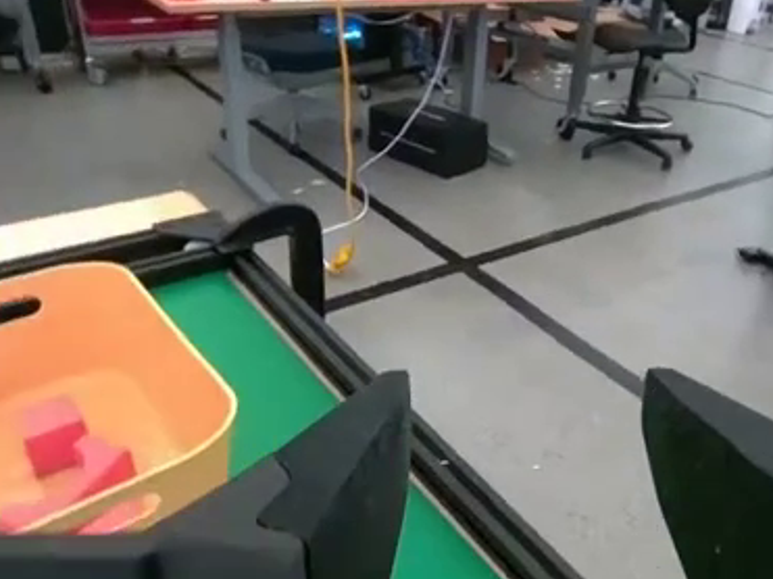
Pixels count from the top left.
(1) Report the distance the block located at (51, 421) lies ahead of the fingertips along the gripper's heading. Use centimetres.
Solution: It's 22.0 centimetres.
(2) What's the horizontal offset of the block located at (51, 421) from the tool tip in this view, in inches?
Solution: 9.3 inches left, approximately.
